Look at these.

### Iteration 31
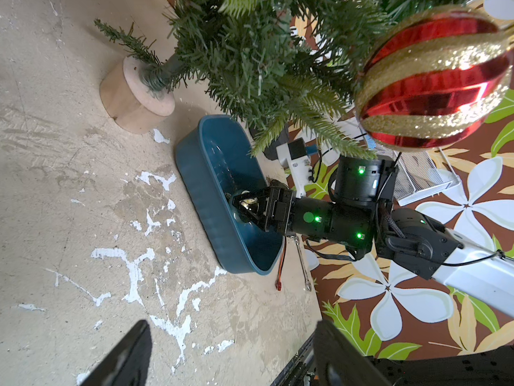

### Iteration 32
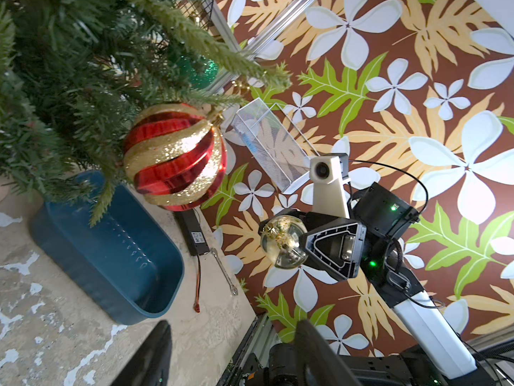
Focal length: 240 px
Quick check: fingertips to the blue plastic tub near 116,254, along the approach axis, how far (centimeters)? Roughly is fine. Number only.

28

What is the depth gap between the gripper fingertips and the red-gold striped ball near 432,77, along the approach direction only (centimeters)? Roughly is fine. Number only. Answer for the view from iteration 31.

7

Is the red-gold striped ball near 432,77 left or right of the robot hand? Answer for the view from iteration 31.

right

